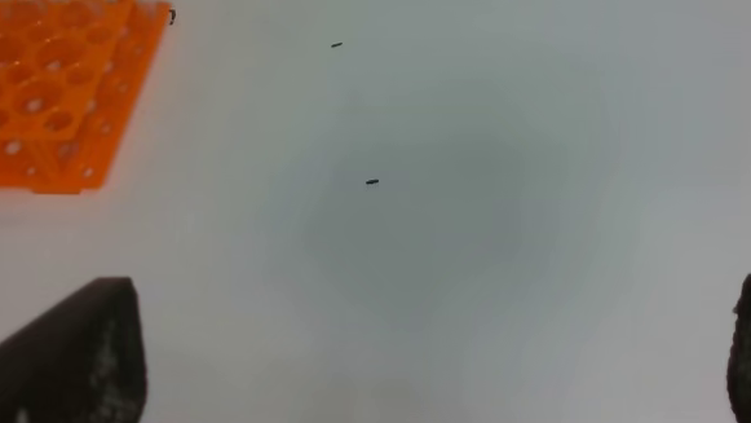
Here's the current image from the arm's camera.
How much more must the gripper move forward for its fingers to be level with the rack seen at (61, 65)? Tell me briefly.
About 0.359 m along the axis.
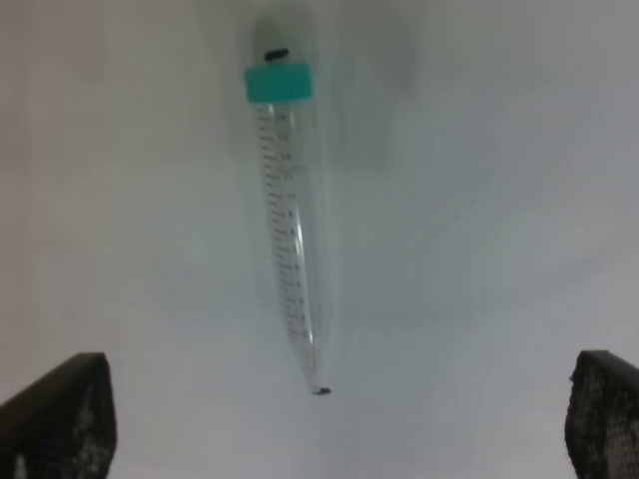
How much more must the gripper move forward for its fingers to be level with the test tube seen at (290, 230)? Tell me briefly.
About 0.108 m along the axis.
